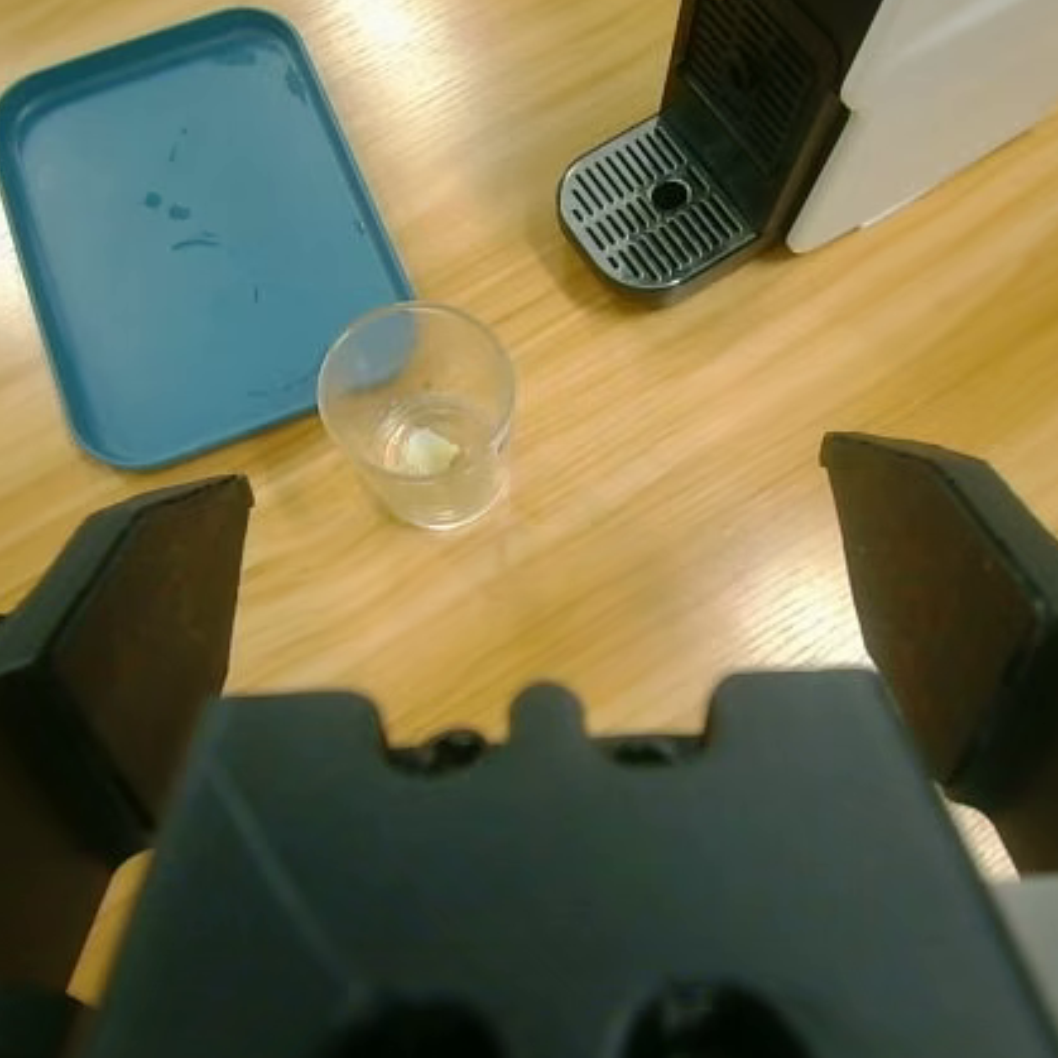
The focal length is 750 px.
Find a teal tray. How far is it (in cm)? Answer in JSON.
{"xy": [185, 210], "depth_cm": 38.5}
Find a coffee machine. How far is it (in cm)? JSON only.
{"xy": [940, 31], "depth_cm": 26.0}
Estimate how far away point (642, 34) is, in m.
0.42
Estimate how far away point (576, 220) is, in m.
0.36
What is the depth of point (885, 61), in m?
0.26
